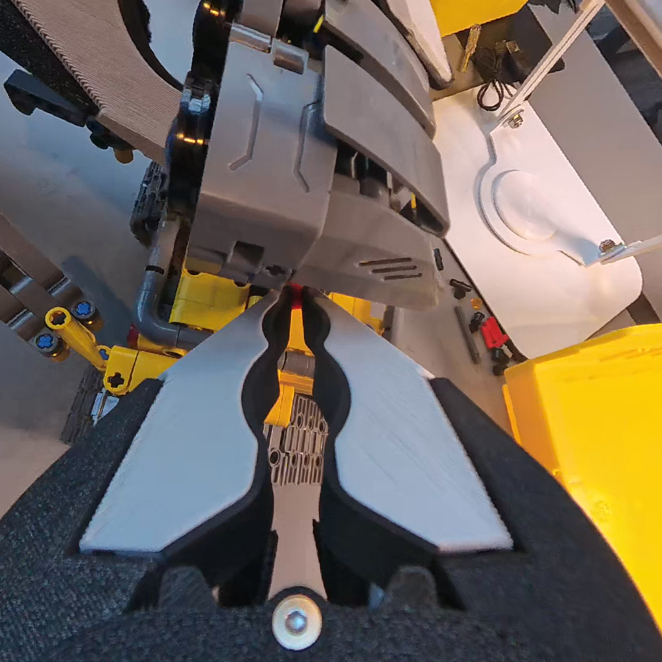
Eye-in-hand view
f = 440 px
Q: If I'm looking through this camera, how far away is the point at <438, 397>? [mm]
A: 92 mm or so.
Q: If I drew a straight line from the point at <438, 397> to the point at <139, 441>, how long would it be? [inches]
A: Straight line: 2.3 in.
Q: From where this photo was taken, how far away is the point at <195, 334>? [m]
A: It's 0.141 m away.
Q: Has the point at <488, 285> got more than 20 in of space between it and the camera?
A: nope
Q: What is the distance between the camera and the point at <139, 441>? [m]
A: Depth: 0.077 m.
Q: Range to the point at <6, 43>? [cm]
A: The depth is 10.8 cm.
